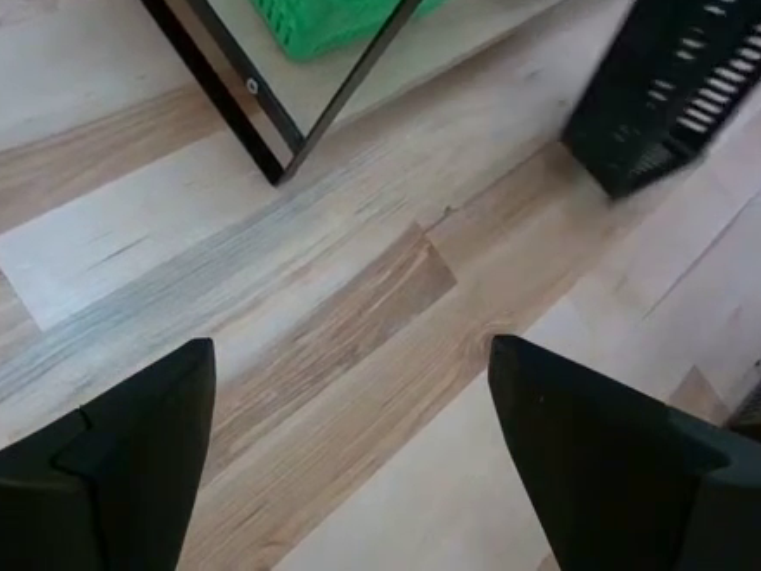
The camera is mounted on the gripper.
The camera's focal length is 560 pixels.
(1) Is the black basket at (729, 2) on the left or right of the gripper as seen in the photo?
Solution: right
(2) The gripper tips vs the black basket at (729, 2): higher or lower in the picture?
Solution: lower
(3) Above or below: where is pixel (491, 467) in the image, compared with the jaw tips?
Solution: below
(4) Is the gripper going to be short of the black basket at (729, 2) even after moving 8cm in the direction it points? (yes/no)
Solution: yes
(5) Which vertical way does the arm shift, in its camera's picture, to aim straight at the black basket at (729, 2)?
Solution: up
